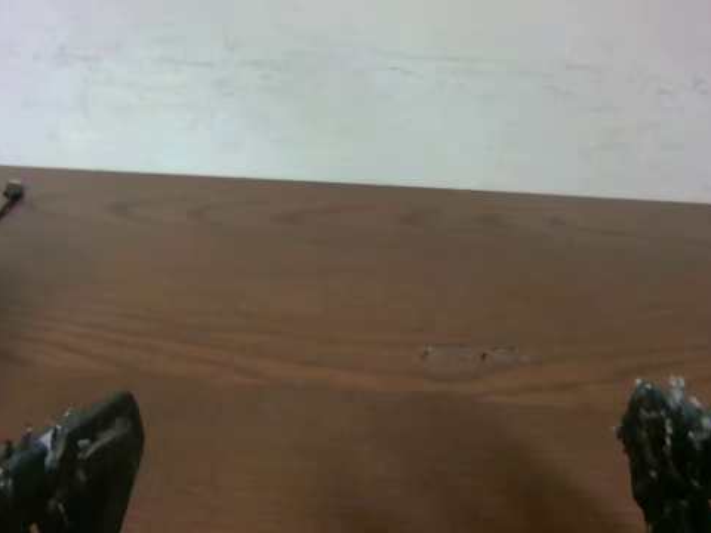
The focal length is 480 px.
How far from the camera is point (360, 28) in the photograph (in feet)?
1.686

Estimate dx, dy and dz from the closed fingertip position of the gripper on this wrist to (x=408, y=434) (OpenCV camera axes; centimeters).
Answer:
(3.0, 7.0, 20.3)

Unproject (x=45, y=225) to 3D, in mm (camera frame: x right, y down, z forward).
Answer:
(-331, -43, 520)

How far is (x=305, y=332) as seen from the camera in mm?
380

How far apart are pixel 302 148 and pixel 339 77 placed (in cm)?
9.6

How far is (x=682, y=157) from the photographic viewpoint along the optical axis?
54.9 cm

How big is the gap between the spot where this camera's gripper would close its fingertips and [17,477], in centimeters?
5.7

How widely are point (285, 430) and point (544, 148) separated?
1.452ft

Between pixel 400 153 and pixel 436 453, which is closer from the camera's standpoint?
pixel 436 453

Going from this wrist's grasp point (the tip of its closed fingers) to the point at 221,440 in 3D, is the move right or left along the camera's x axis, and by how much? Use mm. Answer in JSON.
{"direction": "left", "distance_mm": 84}

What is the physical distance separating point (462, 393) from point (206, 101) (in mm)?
451

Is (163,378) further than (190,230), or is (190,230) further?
(190,230)

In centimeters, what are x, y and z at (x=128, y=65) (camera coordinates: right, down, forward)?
(-26.4, -23.3, 56.2)

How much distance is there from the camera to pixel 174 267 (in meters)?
0.456

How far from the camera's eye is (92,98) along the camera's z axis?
1.925 feet

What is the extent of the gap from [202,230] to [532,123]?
1.276ft

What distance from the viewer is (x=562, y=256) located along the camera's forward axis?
0.479m

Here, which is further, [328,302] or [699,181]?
[699,181]

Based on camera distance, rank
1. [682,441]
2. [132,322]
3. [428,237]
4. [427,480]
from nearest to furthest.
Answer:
[682,441], [427,480], [132,322], [428,237]

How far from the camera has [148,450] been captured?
28.7cm

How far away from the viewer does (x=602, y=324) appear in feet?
1.278

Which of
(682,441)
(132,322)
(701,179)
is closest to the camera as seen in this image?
(682,441)

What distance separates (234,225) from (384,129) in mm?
207

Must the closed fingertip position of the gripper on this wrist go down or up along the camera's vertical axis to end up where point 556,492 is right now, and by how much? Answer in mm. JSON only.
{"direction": "down", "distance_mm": 92}

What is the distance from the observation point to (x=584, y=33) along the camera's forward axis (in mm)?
494

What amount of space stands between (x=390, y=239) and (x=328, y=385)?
21.1 cm

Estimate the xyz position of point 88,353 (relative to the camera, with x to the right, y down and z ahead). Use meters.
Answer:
(-0.196, 0.064, 0.357)
